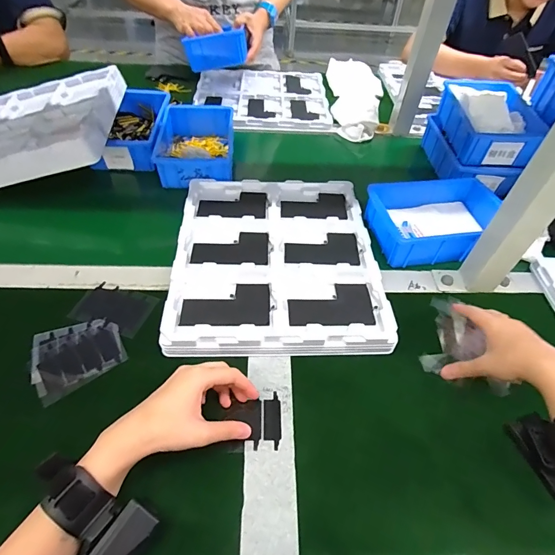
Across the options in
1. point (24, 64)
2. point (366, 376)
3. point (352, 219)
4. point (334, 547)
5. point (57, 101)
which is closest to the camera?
point (334, 547)

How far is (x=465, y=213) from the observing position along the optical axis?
60.5 centimetres

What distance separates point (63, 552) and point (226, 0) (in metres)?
1.075

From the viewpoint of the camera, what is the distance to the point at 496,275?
47.8cm

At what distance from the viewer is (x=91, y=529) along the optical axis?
0.935 feet

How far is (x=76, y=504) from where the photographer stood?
0.277 m

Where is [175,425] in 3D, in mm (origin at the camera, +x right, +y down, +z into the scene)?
(-91, 132, 321)

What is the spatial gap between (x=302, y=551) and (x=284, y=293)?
0.263 metres

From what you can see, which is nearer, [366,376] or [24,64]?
[366,376]

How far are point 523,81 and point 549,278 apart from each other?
2.068ft

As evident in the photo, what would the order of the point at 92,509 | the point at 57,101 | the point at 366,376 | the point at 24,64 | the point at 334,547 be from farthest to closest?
the point at 24,64 → the point at 57,101 → the point at 366,376 → the point at 334,547 → the point at 92,509

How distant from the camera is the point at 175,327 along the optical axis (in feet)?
1.357

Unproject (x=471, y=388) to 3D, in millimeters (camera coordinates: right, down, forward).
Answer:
(226, 129, 418)

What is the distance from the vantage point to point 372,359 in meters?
0.434

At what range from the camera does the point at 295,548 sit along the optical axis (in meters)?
0.311

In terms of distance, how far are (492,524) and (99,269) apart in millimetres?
528

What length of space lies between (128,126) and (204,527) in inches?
28.15

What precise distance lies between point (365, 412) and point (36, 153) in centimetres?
57.1

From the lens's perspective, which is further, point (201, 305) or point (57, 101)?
point (57, 101)

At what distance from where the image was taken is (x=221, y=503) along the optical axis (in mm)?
331

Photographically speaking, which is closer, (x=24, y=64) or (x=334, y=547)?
(x=334, y=547)

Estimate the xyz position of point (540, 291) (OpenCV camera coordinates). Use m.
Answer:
(0.376, 0.020, 0.514)

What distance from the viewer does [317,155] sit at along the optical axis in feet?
4.297
